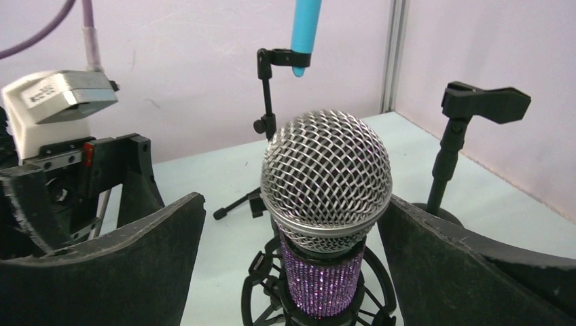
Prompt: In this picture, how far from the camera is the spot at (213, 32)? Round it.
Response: about 61 centimeters

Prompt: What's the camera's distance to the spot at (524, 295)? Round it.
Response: about 6 centimeters

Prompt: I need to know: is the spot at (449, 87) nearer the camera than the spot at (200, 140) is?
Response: yes

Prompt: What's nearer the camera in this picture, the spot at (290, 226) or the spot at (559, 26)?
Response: the spot at (290, 226)

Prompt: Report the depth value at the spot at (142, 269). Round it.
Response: about 9 centimeters

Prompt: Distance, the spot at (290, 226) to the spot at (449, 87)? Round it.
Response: about 31 centimeters

